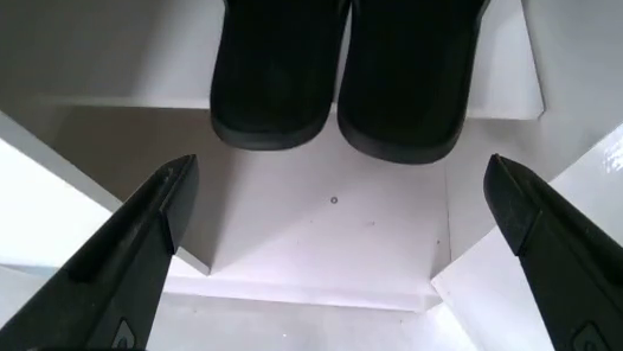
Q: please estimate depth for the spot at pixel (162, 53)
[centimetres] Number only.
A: 25.6
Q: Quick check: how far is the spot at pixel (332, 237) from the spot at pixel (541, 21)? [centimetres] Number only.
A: 27.9
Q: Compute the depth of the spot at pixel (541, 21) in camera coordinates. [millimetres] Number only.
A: 240
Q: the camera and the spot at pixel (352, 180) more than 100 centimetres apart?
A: no
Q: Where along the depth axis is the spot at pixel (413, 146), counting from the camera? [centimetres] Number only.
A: 21.1
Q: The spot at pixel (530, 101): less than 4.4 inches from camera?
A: no
